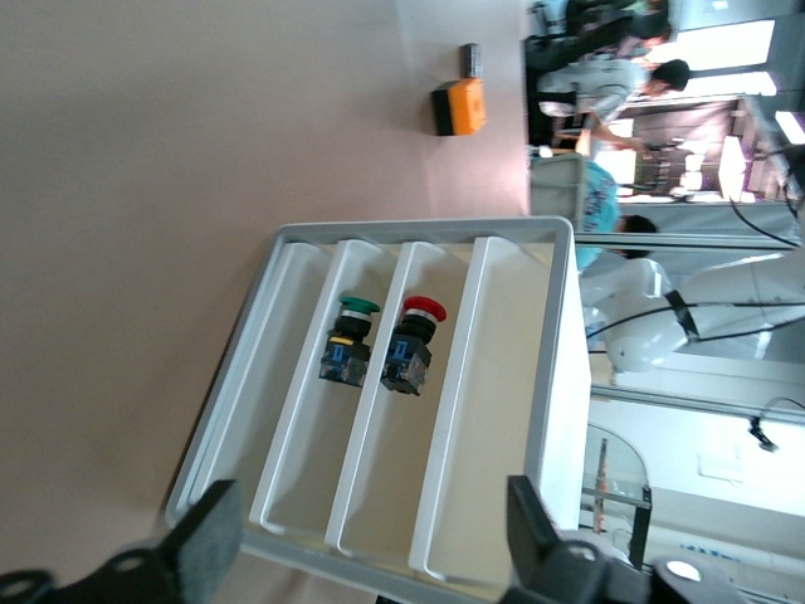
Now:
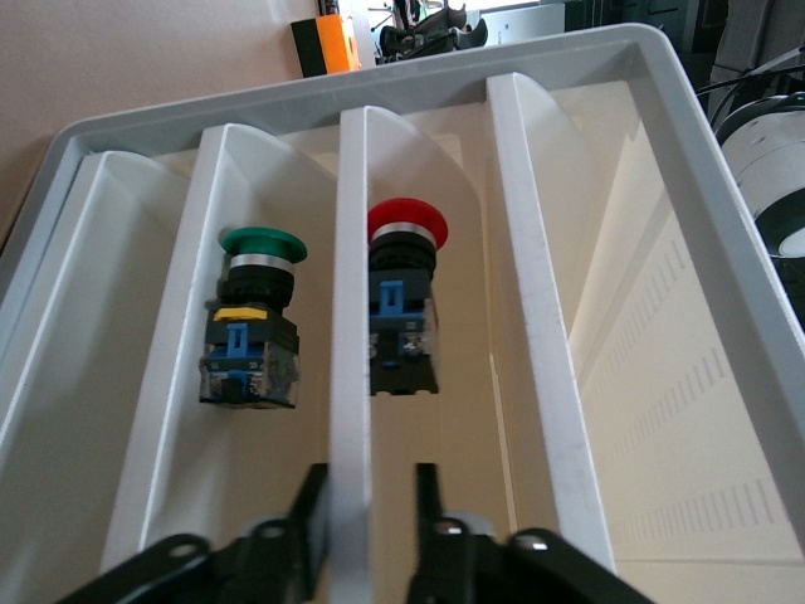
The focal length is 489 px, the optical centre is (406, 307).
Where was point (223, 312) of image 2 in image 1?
[333, 338]
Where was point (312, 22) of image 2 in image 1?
[447, 91]
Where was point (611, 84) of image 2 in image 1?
[550, 246]
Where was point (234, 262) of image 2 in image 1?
[343, 312]
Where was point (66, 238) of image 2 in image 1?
[273, 286]
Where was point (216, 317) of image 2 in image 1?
[330, 340]
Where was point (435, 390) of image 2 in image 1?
[418, 394]
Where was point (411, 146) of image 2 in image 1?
[441, 260]
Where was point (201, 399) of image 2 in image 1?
[319, 376]
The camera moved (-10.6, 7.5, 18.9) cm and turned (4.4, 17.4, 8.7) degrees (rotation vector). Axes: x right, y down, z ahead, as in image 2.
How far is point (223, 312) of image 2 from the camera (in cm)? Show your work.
Same point in image 1: (333, 338)
Lens distortion: small
Without the rotation = (333, 338) rotated by (-4.4, -17.4, -8.7) degrees = (177, 405)
Disparity in y = 405 - 312 = 93 px
Pixels from centre = 405 - 307 = 98 px
Depth = (focal length * move down - pixels from centre * move ahead) / disparity = (489 * 7.5 - 98 * 18.9) / 93 = (3667.5 - 1852.2) / 93 = 1815.3 / 93 = 19.5 cm
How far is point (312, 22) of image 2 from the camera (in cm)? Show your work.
Same point in image 1: (447, 91)
Lens distortion: small
Without the rotation = (447, 91) rotated by (-4.4, -17.4, -8.7) degrees = (267, 136)
Disparity in y = 136 - 22 = 114 px
Pixels from centre = 136 - 307 = -171 px
Depth = (focal length * move down - pixels from centre * move ahead) / disparity = (489 * 7.5 - (-171) * 18.9) / 114 = (3667.5 - (-3231.9)) / 114 = 6899.4 / 114 = 60.5 cm
